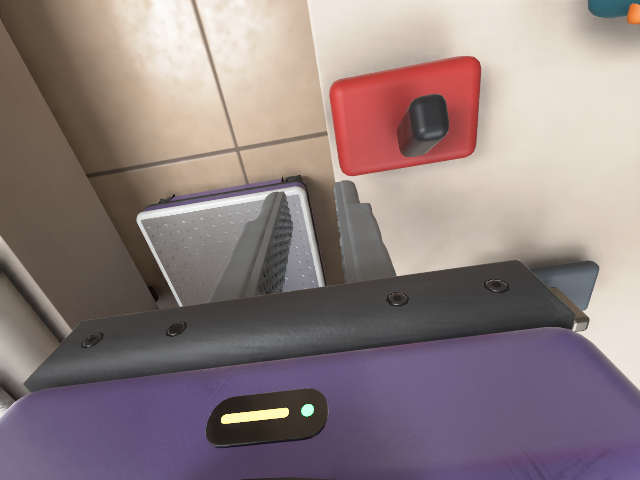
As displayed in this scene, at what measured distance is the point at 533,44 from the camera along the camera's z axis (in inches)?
8.39

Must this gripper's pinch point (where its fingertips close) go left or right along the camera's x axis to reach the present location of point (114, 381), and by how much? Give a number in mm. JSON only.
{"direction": "left", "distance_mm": 36}

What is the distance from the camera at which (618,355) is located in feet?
1.19

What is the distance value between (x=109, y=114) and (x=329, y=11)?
1036 millimetres

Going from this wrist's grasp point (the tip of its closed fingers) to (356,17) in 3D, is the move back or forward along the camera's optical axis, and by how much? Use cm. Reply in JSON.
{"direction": "forward", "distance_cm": 2.1}

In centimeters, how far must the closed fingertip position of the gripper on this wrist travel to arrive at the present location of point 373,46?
12.1

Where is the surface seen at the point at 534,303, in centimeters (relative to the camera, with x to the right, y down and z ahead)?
(4.1, 1.2, 6.1)

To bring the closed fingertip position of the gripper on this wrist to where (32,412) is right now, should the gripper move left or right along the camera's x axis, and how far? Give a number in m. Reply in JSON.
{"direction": "left", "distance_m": 0.048}

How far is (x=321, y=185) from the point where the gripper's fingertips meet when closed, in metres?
0.92

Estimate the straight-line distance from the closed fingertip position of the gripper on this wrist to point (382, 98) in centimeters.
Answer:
7.6

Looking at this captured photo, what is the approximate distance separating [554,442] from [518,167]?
0.26m

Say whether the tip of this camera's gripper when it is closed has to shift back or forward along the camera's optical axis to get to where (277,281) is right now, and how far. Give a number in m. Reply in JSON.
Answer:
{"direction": "back", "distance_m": 0.054}

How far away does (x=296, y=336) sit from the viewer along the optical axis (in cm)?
6.4

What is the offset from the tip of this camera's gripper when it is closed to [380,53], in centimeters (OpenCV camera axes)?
(4.5, -10.7, 3.1)

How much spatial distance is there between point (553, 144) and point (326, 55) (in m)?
0.19

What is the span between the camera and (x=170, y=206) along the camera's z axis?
37.38 inches

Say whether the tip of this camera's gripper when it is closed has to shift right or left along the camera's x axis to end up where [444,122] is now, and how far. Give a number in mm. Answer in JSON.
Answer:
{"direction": "right", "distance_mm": 62}

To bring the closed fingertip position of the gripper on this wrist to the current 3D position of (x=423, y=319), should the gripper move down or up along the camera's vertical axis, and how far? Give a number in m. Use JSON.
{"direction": "down", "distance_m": 0.036}

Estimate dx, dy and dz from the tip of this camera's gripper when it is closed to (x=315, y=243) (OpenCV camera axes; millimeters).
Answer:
(-10, 31, 805)

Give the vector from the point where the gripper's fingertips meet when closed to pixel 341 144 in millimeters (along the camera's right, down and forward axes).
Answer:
(18, -41, 18)
